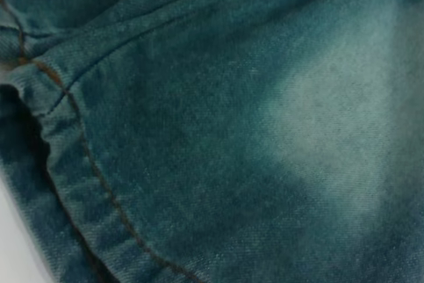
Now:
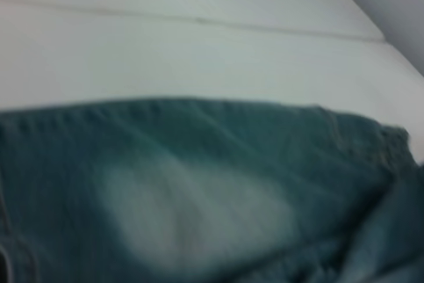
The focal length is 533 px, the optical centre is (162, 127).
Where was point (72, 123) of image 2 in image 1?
out of view
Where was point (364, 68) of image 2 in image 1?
out of view
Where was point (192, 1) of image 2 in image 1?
out of view
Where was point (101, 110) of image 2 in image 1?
out of view
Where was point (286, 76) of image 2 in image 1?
out of view
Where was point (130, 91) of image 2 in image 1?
out of view
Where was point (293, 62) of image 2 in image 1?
out of view
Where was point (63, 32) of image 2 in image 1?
out of view
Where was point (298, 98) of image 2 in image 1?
out of view
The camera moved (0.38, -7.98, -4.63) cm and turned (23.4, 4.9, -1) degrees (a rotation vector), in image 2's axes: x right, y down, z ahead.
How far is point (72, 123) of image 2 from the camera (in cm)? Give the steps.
Same point in image 1: out of view, so can't triangulate
Depth ≈ 37.7 cm
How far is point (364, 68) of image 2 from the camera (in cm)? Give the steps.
Same point in image 1: out of view, so can't triangulate
Depth ≈ 77.1 cm
